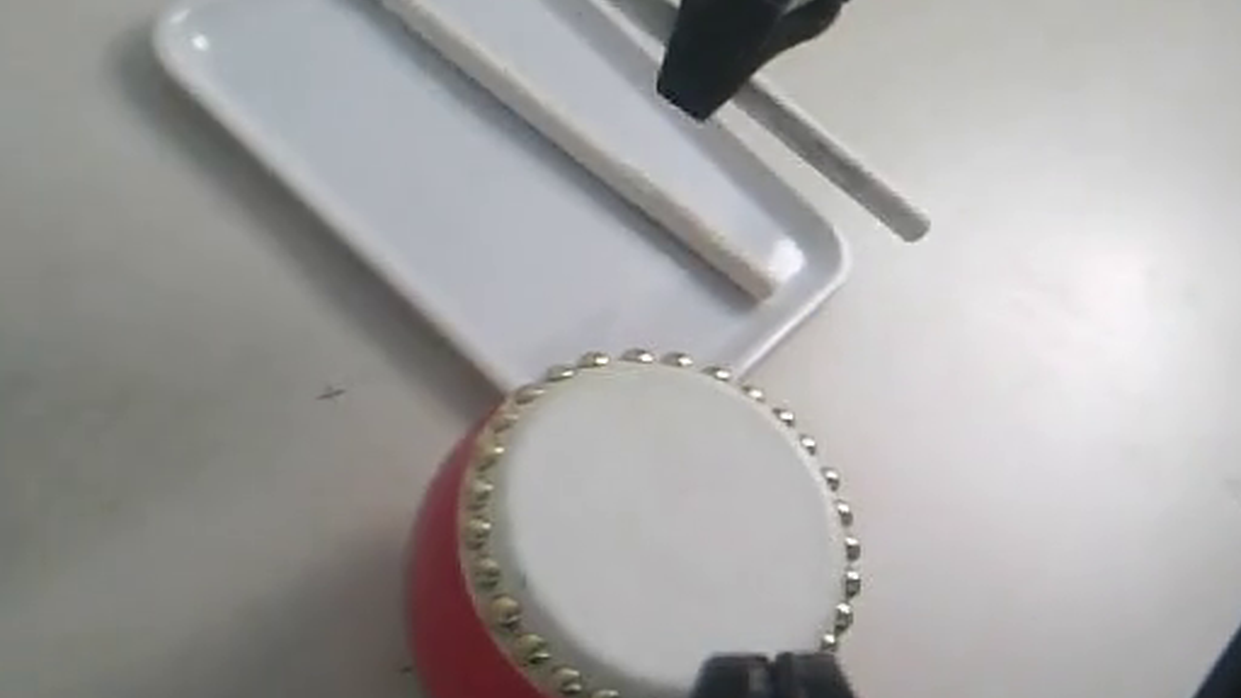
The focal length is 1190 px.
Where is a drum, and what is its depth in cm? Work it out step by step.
Pixel: (638, 524)
Endpoints: (429, 696), (799, 429)
Size in pixels = √((799 − 429)² + (696 − 429)²) = 456 px
Physical size ≈ 13.8 cm
Depth = focal length × physical size ÷ size in pixels = 1190 × 13.8 ÷ 456 = 36.0 cm
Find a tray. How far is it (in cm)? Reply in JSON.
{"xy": [498, 236], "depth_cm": 49.8}
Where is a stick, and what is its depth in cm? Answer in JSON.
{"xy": [498, 78], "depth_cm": 53.2}
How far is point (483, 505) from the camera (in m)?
0.33
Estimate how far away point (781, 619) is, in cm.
34.2
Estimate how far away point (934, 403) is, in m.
0.55
